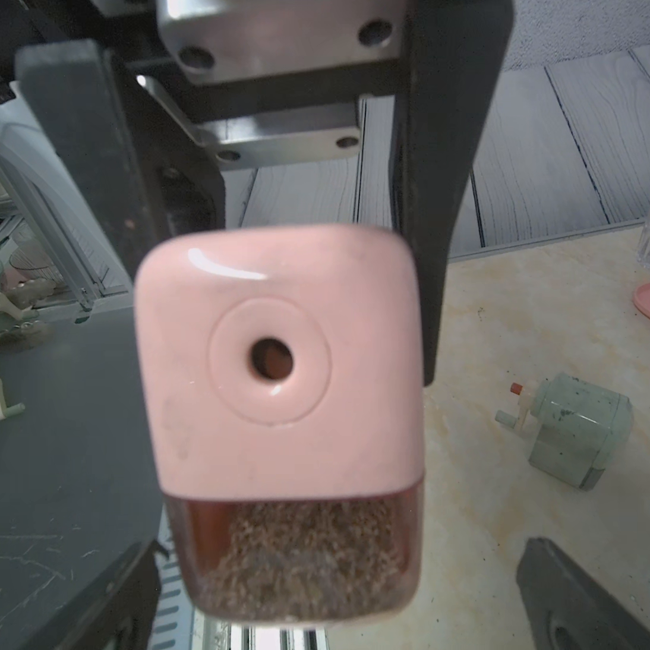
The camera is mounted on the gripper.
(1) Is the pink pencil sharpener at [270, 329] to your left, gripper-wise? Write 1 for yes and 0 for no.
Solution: 1
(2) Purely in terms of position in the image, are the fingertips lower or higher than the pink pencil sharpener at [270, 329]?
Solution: lower
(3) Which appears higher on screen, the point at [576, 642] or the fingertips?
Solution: the fingertips
